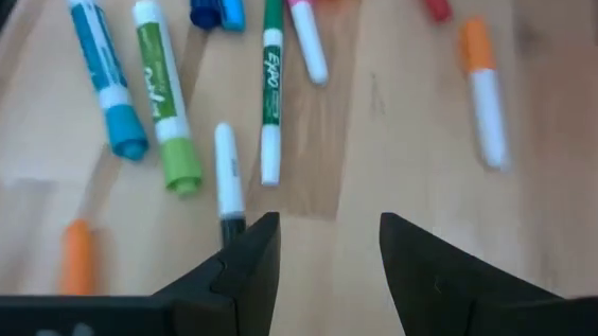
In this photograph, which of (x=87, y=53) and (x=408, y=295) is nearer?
(x=408, y=295)

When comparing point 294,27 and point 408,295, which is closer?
point 408,295

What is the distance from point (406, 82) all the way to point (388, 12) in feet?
0.160

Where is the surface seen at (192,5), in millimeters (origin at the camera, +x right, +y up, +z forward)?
(-62, 94, 198)

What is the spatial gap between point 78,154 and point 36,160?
0.024m

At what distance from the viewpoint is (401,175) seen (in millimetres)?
171

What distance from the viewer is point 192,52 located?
0.668 ft

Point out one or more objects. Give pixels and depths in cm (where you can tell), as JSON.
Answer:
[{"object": "green cap", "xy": [180, 164], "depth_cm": 16.5}, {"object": "black cap", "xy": [232, 229]}, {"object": "orange cap", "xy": [477, 47], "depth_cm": 18.1}]

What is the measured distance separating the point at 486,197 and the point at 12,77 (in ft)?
0.909

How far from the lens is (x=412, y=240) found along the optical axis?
0.275 ft

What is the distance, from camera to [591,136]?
0.559ft

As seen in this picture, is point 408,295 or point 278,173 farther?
point 278,173

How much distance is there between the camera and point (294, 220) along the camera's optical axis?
168 mm

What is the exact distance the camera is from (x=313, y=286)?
15.7 centimetres

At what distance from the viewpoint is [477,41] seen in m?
0.182

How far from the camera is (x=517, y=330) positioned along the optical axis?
0.049 m

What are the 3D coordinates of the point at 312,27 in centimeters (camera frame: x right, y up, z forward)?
(0.7, 7.9, 19.2)

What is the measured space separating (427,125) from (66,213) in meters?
0.193
